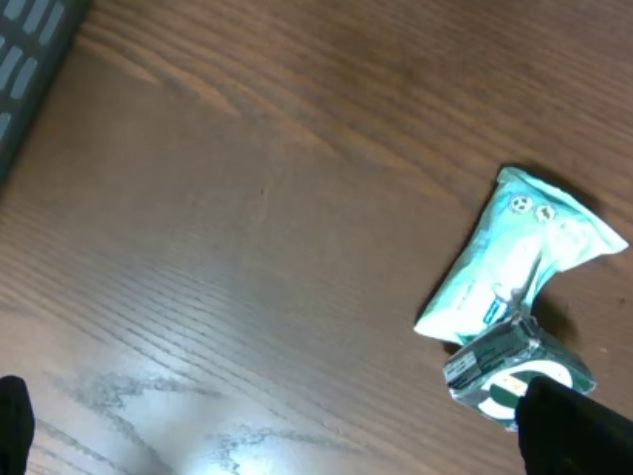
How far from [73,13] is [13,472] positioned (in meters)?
0.30

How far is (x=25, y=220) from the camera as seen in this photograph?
0.33 metres

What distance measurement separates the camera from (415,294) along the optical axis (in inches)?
13.76

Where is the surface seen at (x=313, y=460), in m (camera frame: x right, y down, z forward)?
(-0.003, 0.154, 0.349)

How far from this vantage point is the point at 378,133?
13.49 inches

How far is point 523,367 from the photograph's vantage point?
0.30m

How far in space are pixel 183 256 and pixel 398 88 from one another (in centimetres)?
18.4

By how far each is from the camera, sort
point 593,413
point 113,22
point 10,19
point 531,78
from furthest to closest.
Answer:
point 531,78 > point 113,22 > point 10,19 > point 593,413

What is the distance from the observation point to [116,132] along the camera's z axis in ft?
1.08

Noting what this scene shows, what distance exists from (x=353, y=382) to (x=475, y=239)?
0.13 meters

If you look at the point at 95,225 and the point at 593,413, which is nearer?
the point at 593,413

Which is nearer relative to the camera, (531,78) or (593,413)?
(593,413)

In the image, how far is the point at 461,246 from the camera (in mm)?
351

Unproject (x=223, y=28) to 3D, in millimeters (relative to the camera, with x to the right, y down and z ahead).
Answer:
(-63, -141, 331)

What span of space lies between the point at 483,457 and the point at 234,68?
1.035ft

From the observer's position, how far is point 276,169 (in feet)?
1.11

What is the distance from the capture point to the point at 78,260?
32.9 cm

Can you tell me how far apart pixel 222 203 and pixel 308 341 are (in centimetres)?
11.1

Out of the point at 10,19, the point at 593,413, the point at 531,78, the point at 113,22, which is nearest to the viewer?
the point at 593,413

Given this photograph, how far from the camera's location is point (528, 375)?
1.002ft

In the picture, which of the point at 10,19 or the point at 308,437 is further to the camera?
the point at 308,437

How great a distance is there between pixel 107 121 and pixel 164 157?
0.05m

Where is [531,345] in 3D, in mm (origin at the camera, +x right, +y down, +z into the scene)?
(122, 62, 300)
